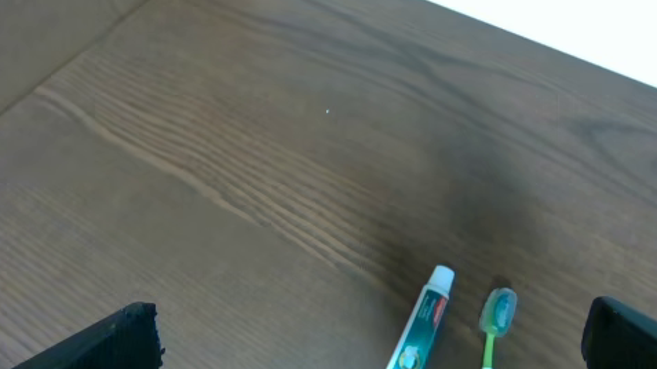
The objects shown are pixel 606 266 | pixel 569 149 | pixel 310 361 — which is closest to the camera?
pixel 310 361

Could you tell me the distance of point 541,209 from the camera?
15.56 inches

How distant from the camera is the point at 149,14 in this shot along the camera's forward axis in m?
0.545

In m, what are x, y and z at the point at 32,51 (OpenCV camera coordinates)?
(-0.302, -0.137, 0.474)

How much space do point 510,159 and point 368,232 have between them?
0.160m

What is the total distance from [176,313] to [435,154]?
26.7 cm

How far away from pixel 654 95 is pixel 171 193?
510 mm

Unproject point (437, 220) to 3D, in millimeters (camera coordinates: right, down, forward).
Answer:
(98, 32, 395)

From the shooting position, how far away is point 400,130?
1.461 ft

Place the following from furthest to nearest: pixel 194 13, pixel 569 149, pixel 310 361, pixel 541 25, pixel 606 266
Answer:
1. pixel 194 13
2. pixel 541 25
3. pixel 569 149
4. pixel 606 266
5. pixel 310 361

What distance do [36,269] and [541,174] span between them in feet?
1.492

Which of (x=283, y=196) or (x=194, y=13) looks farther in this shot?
(x=194, y=13)

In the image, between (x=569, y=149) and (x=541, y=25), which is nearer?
(x=569, y=149)

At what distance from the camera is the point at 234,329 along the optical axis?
14.10 inches

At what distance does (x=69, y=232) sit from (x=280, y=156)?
19.4 centimetres

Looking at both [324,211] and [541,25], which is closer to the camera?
[324,211]

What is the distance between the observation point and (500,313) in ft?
1.098

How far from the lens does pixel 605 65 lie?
1.555ft

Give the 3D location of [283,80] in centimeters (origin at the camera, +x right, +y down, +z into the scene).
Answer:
(-4.8, -11.3, 48.4)

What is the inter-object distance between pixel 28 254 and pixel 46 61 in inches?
8.48

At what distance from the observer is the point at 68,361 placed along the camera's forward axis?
0.072 metres

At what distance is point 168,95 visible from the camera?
0.480 meters

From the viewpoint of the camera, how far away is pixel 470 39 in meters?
0.505
